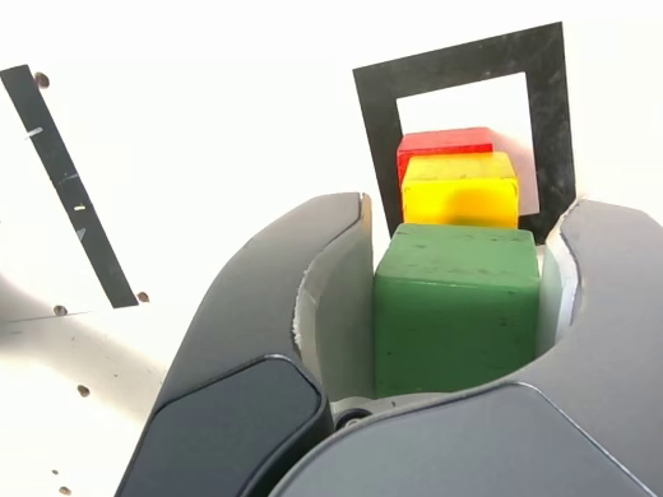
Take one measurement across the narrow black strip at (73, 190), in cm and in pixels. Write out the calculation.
True span ~ 14.9 cm
Edges: (13, 68), (129, 305)
Apparent span = sqrt((129 - 13)**2 + (305 - 68)**2) = 264 px
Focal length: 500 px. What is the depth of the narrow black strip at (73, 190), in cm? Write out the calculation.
Depth = focal length * true span / apparent span = 500 * 14.9 / 264 = 28.2 cm
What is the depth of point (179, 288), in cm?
30.9
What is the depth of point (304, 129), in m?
0.26
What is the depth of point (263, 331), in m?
0.08
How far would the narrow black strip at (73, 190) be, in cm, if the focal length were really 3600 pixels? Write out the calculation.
Depth = focal length * true span / apparent span = 3600 * 14.9 / 264 = 203.2 cm
